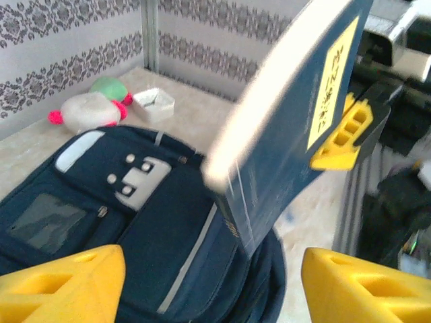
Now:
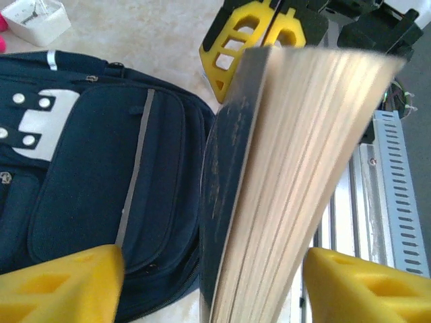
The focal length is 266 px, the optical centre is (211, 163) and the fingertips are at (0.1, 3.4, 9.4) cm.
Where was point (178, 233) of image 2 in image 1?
[218, 303]
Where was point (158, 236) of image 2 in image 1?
[203, 300]
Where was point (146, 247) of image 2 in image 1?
[192, 305]
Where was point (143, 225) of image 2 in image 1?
[193, 288]
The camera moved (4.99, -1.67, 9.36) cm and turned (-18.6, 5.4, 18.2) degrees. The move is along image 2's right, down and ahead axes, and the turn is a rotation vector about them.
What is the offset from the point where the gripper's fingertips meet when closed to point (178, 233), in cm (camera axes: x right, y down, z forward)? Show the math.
Match in image 1: (218, 303)
Lens distortion: small
With the camera's turn undone = (218, 303) rotated by (18.6, -5.4, -18.2) degrees = (220, 203)
Disparity in x = 220 - 178 = 42 px
Pixels from centre = 220 - 211 = 9 px
Depth = (focal length · move right - pixels from centre · move ahead) / disparity = (266 · 4.99 - 9 · 9.36) / 42 = (1327.34 - 84.24) / 42 = 1243.1 / 42 = 29.6 cm
Right of the camera = (x - centre x) · depth / focal length = (178 - 211) · 29.6 / 266 = -3.7 cm
Down from the camera = (y - centre y) · depth / focal length = (233 - 163) · 29.6 / 266 = 7.8 cm
Offset = (right, down, depth) - fingertips = (-3.7, 7.8, 29.6) - (0.1, 3.4, 9.4) = (-3.8, 4.4, 20.2) cm
Between the fingers? no
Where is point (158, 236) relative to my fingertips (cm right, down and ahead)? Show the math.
Match in image 1: (203, 300)
Lens distortion: small
With the camera's turn undone = (203, 300) rotated by (18.6, -5.4, -18.2) degrees = (206, 205)
Disparity in x = 206 - 158 = 48 px
Pixels from centre = 206 - 211 = -5 px
Depth = (focal length · move right - pixels from centre · move ahead) / disparity = (266 · 4.99 - (-5) · 9.36) / 48 = (1327.34 - (-46.8)) / 48 = 1374.14 / 48 = 28.6 cm
Right of the camera = (x - centre x) · depth / focal length = (158 - 211) · 28.6 / 266 = -5.7 cm
Down from the camera = (y - centre y) · depth / focal length = (236 - 163) · 28.6 / 266 = 7.8 cm
Offset = (right, down, depth) - fingertips = (-5.7, 7.8, 28.6) - (0.1, 3.4, 9.4) = (-5.8, 4.4, 19.2) cm
Between the fingers? no
